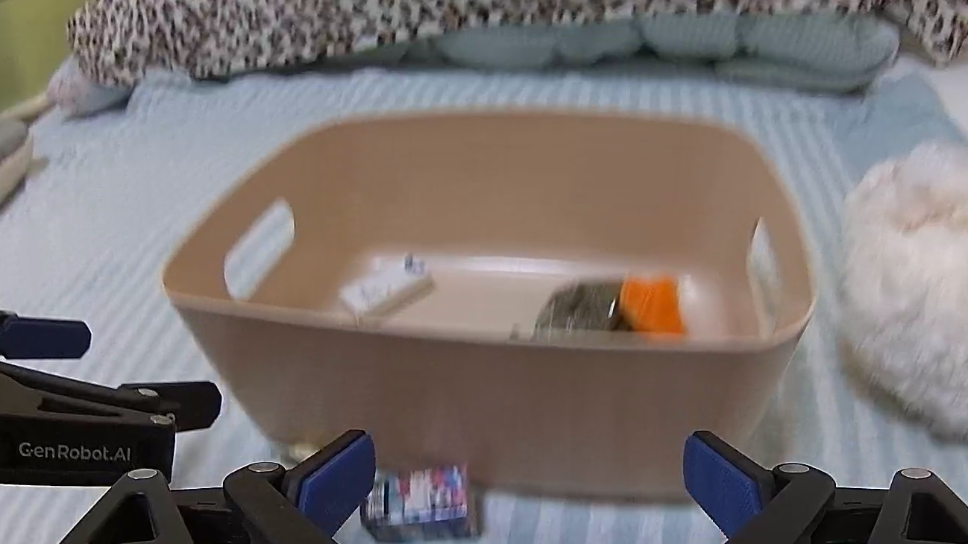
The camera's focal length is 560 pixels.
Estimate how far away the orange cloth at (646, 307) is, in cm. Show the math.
Real span ≈ 3.3 cm
Edges: (620, 308), (680, 307)
Span in the image = √((680 − 620)² + (308 − 307)²) = 60 px
Depth = focal length × real span ÷ span in the image = 560 × 3.3 ÷ 60 = 30.8 cm
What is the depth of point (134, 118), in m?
0.71
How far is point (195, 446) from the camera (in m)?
0.28
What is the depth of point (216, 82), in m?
0.77
